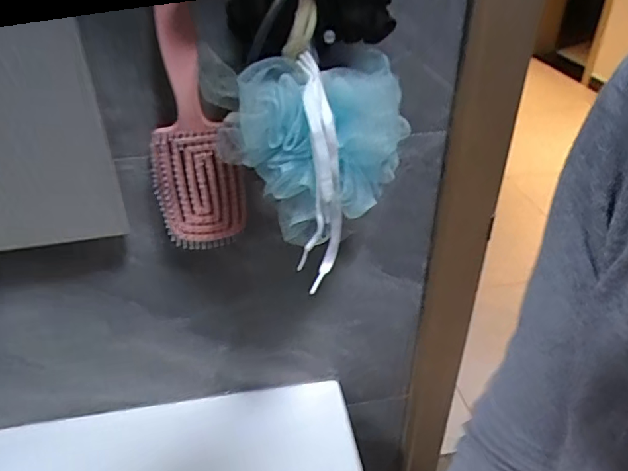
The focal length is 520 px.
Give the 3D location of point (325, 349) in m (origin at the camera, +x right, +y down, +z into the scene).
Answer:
(0.015, 0.141, 0.640)

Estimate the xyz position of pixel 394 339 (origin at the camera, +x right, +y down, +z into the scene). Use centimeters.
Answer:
(10.4, 13.4, 67.0)

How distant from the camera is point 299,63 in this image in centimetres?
36.3

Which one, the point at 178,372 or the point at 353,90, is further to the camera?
the point at 178,372

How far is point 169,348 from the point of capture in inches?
23.37

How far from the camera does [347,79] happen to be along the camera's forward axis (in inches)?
14.39

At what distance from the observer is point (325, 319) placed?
61.4cm

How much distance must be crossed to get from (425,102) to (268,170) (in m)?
0.182

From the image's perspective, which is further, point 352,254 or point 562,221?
point 352,254

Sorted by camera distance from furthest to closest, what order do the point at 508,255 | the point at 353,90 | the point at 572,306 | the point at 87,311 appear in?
1. the point at 508,255
2. the point at 87,311
3. the point at 353,90
4. the point at 572,306

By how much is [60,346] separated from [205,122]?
0.315 m

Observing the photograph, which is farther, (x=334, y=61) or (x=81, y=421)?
(x=81, y=421)

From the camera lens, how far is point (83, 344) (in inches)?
22.11

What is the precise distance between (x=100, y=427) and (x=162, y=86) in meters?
0.443

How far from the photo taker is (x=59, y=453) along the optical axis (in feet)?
2.009

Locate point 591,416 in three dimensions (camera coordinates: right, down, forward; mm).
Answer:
(121, 79, 225)

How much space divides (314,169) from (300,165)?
0.012 m

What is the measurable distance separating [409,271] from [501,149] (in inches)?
6.71

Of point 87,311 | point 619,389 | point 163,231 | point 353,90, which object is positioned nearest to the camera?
point 619,389

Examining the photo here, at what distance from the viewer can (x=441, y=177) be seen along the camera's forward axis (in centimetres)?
54.0

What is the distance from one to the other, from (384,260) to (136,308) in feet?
0.902

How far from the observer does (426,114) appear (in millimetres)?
488

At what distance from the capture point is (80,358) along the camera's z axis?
22.64 inches
